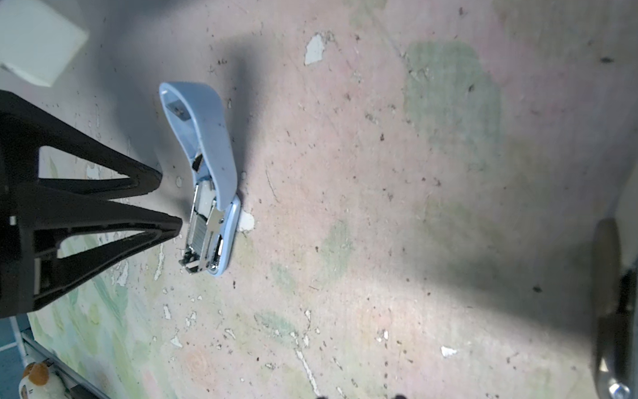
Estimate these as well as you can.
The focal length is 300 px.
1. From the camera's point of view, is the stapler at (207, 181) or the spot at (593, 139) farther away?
The farther one is the stapler at (207, 181).
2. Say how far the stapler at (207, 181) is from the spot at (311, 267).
Best guess: 7.2 centimetres.
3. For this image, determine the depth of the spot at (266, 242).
Estimated at 17.8 centimetres.
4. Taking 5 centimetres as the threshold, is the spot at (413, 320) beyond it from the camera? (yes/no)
yes
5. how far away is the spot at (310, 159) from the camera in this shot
15.2 centimetres or so.
